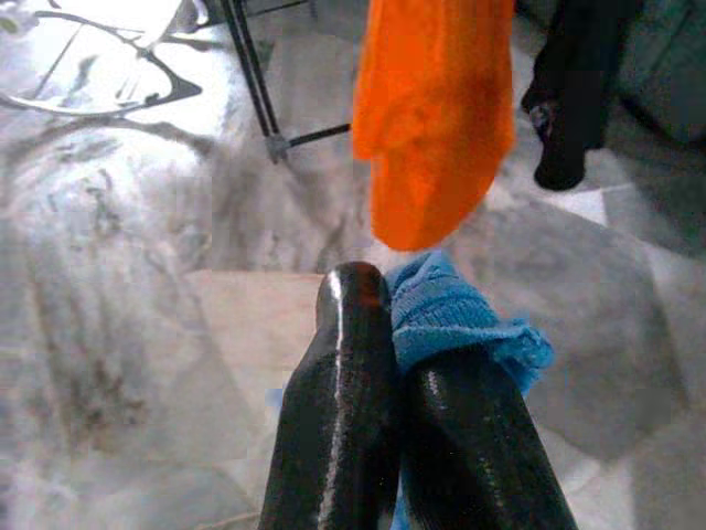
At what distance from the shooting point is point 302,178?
100.8 cm

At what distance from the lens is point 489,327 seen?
0.224 ft

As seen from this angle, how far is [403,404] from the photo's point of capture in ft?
0.20

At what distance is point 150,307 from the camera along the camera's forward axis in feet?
2.81

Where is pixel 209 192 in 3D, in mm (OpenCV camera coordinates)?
(-328, -160, 999)

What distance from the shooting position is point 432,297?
2.94 inches

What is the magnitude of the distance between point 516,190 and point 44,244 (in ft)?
3.32

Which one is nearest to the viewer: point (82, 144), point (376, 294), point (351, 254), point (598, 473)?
point (376, 294)

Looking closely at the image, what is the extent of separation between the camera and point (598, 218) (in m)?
0.91

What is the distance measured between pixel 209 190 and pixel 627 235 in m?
0.88

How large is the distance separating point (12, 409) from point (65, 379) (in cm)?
9.2

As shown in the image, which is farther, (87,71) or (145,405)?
(87,71)

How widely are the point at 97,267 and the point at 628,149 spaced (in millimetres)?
1167

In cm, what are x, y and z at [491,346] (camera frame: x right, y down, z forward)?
(2.0, 1.2, 6.6)

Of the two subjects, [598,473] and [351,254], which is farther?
[351,254]

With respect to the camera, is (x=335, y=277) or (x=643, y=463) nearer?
(x=335, y=277)

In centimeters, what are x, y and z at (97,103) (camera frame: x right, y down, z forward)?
(-68.9, -43.0, 118.6)

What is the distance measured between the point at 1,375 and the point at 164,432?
0.34 m

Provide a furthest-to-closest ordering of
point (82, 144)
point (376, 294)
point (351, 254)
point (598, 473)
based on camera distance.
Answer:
1. point (82, 144)
2. point (351, 254)
3. point (598, 473)
4. point (376, 294)

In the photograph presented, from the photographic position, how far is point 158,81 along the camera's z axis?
1.20 m

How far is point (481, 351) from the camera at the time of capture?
2.57 inches

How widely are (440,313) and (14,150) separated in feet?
4.51

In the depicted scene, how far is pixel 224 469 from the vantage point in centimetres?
70.9
